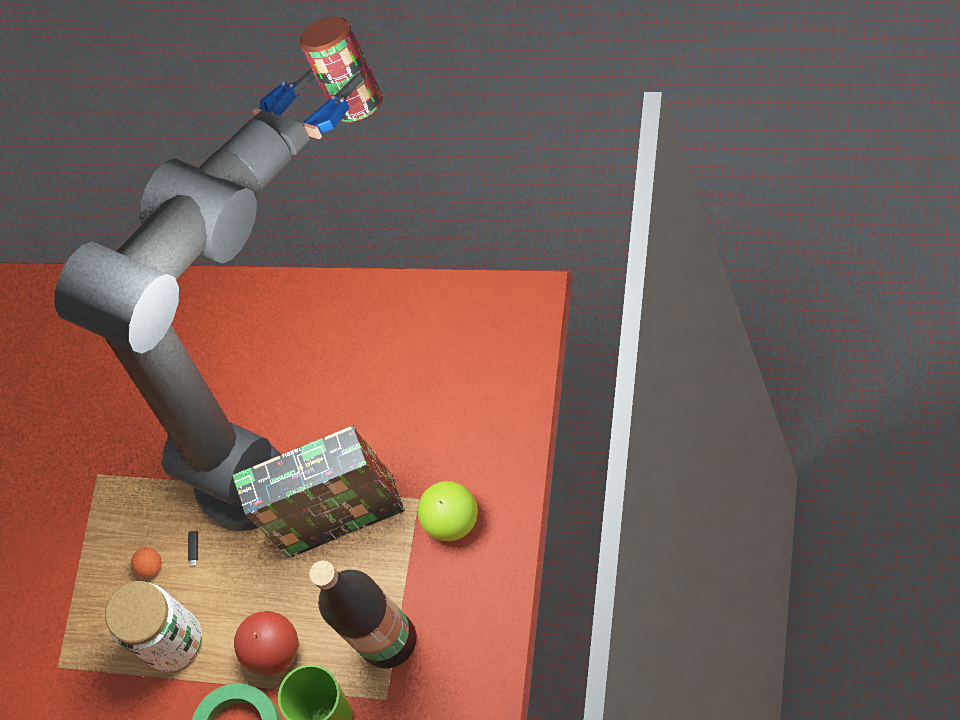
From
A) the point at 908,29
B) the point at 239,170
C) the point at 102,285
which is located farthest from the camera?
the point at 908,29

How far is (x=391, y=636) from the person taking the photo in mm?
3194

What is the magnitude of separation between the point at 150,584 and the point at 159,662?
11.8 centimetres

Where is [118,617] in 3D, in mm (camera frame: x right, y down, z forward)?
(-452, 322, 3235)

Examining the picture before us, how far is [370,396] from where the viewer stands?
11.230 ft

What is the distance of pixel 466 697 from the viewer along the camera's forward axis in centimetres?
324.4

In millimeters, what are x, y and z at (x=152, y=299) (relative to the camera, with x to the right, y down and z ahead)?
(-366, -68, 2889)

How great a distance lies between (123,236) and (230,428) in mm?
1446

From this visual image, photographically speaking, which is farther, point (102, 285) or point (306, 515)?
point (306, 515)

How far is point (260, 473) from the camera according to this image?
3.209 m

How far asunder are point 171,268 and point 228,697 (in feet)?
2.057

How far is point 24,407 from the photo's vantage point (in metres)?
3.533

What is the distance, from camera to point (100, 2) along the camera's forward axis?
15.770 ft

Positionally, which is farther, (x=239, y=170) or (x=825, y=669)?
(x=825, y=669)

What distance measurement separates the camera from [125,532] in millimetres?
3431

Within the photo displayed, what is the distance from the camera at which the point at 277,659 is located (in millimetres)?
3256

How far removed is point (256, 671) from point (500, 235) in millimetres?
1366
